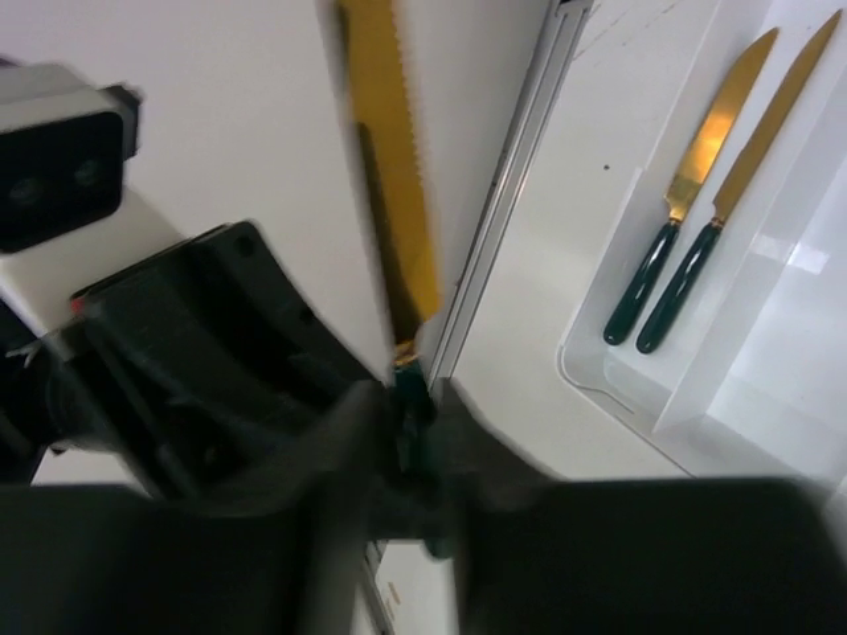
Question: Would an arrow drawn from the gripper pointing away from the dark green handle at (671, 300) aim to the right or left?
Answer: left

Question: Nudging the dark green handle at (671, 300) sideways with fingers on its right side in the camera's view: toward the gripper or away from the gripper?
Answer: toward the gripper

